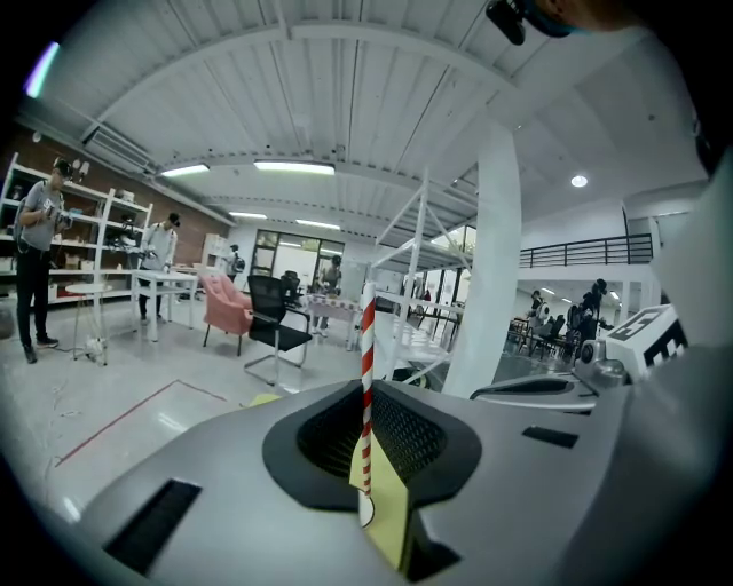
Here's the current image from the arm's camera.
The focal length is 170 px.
shallower of the spot at pixel (466, 308) and the spot at pixel (285, 372)	The spot at pixel (466, 308).
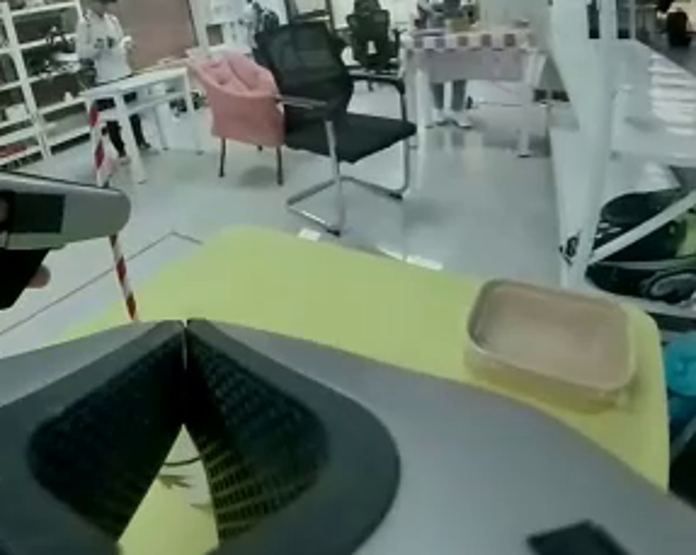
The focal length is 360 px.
shallower of the spot at pixel (141, 207) and the spot at pixel (13, 103)	The spot at pixel (141, 207).
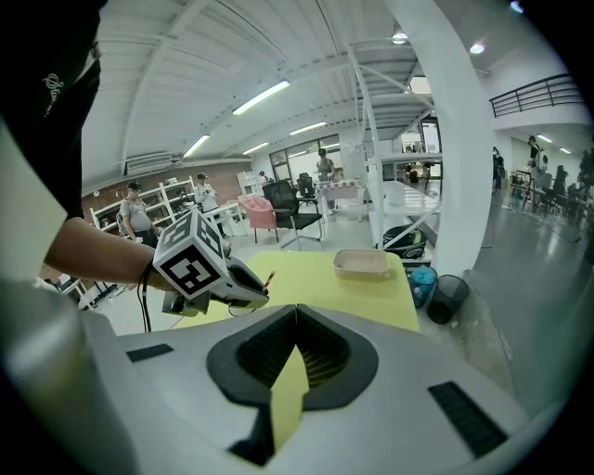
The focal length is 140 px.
shallower of the spot at pixel (382, 137) and the spot at pixel (308, 297)	The spot at pixel (308, 297).
